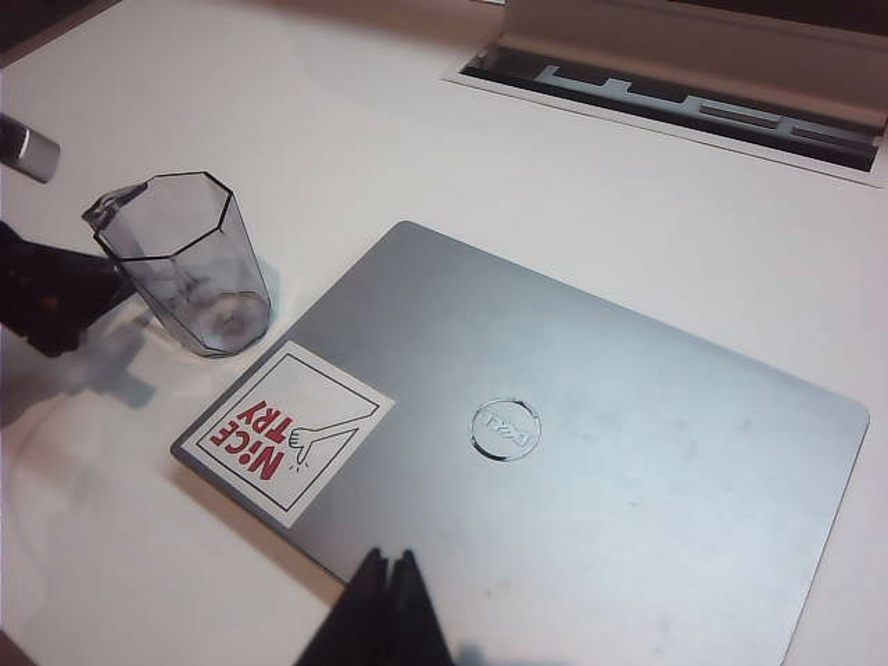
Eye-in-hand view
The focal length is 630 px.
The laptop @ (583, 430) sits 26.8 centimetres from the gripper's fingertips.
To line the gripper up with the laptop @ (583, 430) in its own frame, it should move 7.7 centimetres to the right and 14.8 centimetres down.
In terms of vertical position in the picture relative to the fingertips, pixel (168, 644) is further down.
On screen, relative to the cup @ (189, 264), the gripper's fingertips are lower.
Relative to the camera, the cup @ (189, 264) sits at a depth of 36.2 centimetres.
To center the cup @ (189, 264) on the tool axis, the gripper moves 14.7 centimetres to the left and 7.5 centimetres down.
